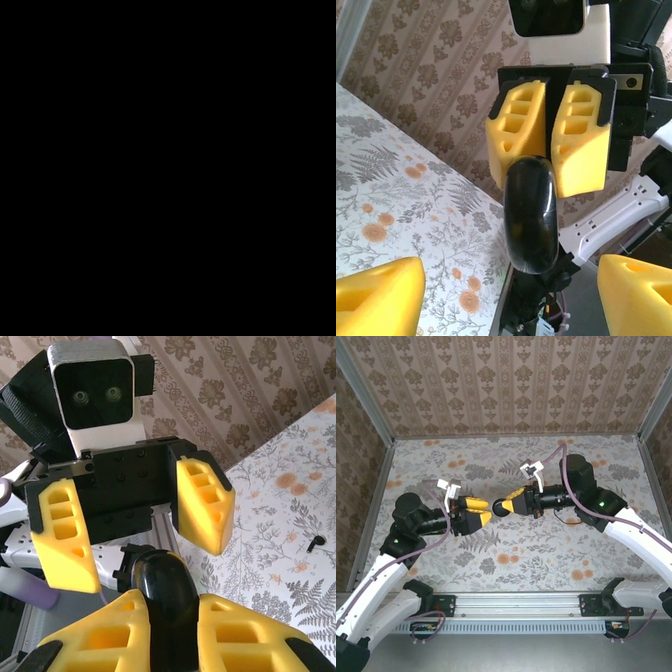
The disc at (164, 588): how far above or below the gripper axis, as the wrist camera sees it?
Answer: up: 0.5 inches
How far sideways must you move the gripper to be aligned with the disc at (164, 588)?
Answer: left: 0.1 inches
